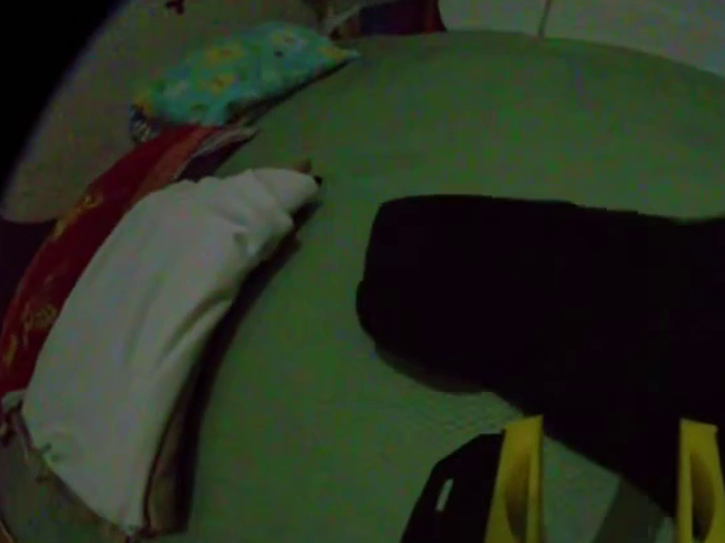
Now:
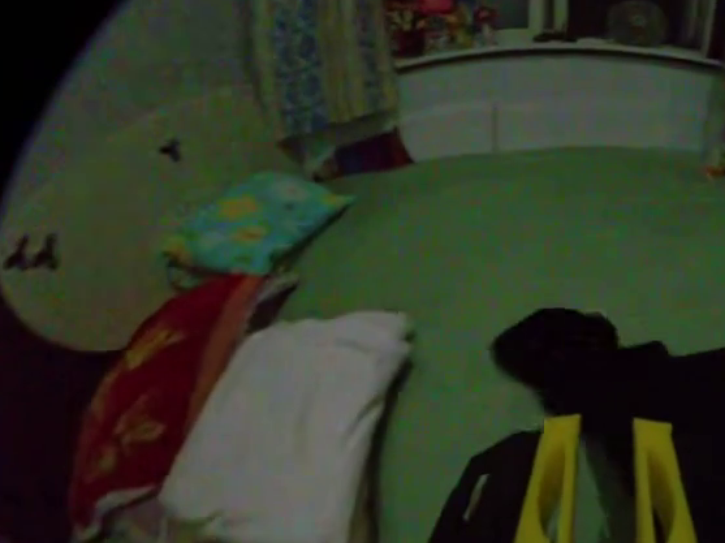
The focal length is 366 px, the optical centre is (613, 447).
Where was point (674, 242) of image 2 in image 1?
[723, 165]
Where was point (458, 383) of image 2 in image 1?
[344, 281]
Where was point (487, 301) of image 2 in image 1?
[437, 172]
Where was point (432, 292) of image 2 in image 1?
[376, 154]
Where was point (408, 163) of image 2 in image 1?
[438, 30]
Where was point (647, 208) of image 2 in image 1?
[698, 122]
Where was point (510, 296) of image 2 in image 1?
[472, 170]
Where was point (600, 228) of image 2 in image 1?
[631, 123]
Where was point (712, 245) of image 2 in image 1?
out of view
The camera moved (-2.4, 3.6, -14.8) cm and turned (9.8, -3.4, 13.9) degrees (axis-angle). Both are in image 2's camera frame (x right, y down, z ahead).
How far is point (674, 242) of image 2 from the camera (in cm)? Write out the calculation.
Same point in image 1: (723, 165)
Lens distortion: too large to triangulate
Depth ~ 57.2 cm
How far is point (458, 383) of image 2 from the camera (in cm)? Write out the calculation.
Same point in image 1: (344, 281)
Lens distortion: too large to triangulate
Depth ~ 36.5 cm
